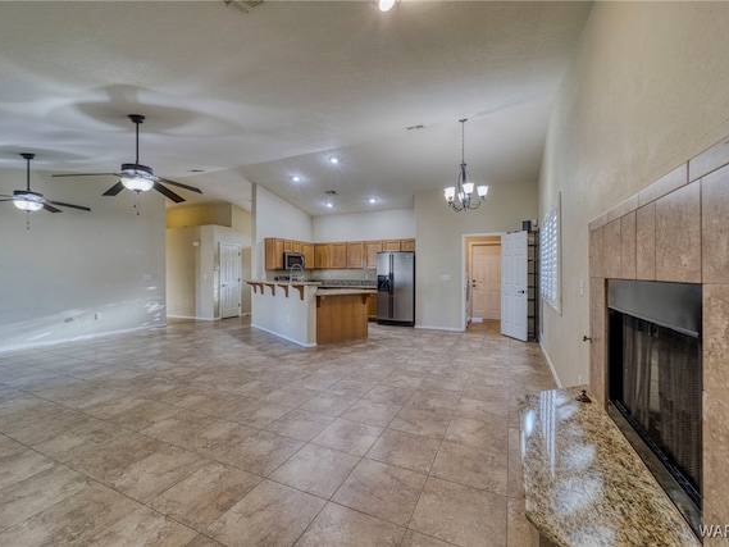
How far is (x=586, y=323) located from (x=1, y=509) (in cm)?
377

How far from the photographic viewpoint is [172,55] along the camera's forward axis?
92.1 inches

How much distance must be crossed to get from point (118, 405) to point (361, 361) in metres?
2.75

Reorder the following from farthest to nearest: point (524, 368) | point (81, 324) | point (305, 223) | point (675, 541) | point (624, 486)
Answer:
point (305, 223) → point (81, 324) → point (524, 368) → point (624, 486) → point (675, 541)

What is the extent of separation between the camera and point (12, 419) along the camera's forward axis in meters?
2.77

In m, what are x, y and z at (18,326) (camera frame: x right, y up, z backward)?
(-5.76, -0.88, -5.27)

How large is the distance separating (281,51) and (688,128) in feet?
7.96

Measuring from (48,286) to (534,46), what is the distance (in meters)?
7.84

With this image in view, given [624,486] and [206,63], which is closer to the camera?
[624,486]

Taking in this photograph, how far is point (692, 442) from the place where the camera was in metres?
1.05

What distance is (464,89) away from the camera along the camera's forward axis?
3129mm

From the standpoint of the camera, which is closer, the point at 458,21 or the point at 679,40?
the point at 679,40

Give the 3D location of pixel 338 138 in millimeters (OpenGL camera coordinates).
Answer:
(-348, 1804, -4298)

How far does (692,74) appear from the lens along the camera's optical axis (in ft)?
3.50

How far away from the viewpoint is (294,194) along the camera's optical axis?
767 cm

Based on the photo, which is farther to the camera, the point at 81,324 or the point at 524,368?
the point at 81,324

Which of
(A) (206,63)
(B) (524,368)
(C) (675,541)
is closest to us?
(C) (675,541)

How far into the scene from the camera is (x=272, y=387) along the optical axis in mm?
3532

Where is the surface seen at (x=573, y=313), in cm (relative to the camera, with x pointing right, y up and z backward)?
(181, -35, -280)

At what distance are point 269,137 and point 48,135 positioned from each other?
2.40 metres

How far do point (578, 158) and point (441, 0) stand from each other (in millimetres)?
1624

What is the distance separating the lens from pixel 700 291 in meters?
0.97

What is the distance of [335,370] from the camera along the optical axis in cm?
411
